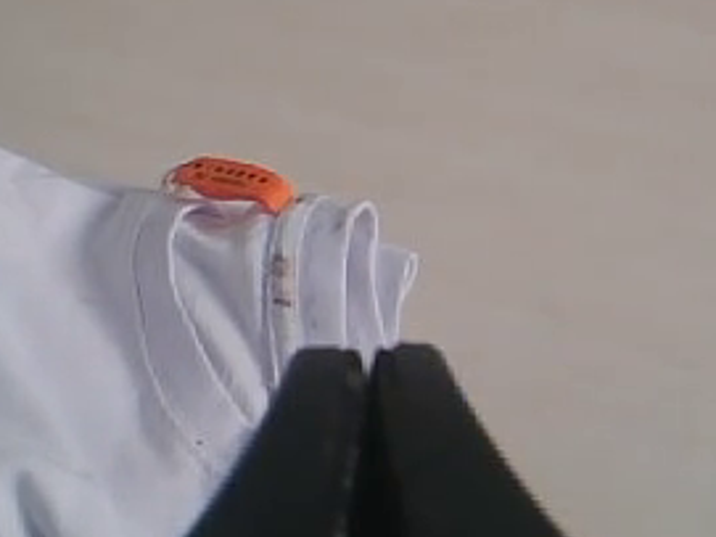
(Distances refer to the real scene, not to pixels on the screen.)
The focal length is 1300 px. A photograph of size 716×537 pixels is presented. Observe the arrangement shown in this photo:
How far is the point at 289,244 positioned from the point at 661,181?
0.180 meters

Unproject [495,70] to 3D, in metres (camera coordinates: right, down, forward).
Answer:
(0.062, -0.088, 0.577)

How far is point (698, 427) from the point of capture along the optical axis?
0.462 metres

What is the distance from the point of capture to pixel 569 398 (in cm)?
46.6

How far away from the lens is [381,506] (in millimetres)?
100

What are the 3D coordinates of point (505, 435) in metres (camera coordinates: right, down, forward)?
(0.050, 0.056, 0.455)

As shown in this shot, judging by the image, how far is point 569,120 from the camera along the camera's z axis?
0.559m

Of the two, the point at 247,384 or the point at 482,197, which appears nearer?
the point at 247,384

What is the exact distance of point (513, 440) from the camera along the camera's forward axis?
0.454m

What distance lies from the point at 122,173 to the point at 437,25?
0.168m

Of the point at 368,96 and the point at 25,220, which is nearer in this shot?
the point at 25,220

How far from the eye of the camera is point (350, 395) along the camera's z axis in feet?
0.348

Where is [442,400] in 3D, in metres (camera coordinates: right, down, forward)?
(0.007, 0.010, 0.106)

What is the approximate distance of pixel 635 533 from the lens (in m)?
0.435

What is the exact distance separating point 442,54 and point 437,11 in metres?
0.031

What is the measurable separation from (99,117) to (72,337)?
13.1cm

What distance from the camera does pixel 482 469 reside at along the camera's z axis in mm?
95

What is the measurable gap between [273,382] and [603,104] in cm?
21.9

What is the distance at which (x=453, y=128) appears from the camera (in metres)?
0.552

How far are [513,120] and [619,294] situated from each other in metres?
0.099

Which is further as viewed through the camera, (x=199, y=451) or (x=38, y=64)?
(x=38, y=64)

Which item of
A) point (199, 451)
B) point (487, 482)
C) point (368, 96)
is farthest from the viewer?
point (368, 96)

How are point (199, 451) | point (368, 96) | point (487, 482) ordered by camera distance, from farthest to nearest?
1. point (368, 96)
2. point (199, 451)
3. point (487, 482)
